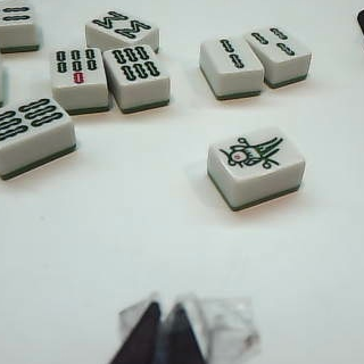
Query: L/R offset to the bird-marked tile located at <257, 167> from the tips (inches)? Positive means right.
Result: 1.2
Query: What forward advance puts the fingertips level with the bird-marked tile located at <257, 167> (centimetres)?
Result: 15.3
